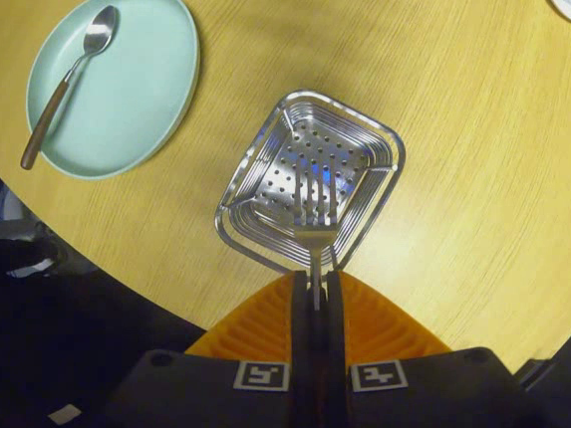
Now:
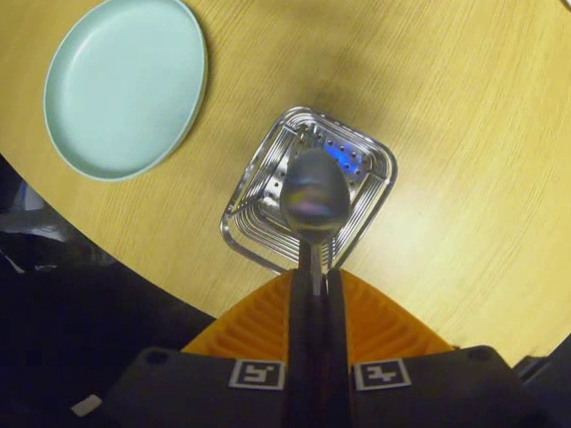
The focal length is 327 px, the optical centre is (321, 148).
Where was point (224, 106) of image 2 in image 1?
[216, 101]
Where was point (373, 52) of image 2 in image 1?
[368, 50]
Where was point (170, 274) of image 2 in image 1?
[155, 280]
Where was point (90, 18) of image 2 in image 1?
[81, 11]
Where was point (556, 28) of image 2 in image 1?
[545, 29]
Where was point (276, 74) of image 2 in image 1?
[271, 69]
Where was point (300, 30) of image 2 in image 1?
[295, 27]
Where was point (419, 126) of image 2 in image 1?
[415, 123]
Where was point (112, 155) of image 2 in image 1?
[96, 152]
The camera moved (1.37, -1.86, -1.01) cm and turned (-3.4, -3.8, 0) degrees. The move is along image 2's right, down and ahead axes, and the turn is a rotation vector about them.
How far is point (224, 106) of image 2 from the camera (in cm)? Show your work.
In image 1: (216, 101)
Lens distortion: too large to triangulate
Estimated depth ≈ 27.7 cm
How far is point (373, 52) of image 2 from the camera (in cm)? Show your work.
In image 1: (368, 50)
Lens distortion: too large to triangulate
Estimated depth ≈ 27.2 cm
